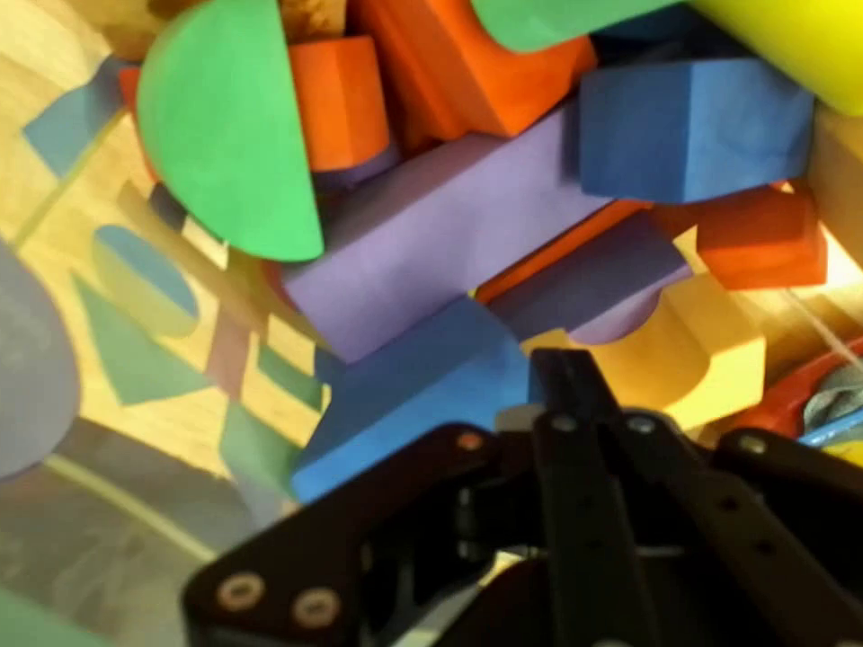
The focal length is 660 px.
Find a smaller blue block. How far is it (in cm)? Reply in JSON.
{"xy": [693, 130], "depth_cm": 18.5}
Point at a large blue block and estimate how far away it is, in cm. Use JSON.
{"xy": [419, 395], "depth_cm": 19.5}
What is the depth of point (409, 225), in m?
0.214
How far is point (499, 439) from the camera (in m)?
0.126
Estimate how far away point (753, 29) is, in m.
0.178
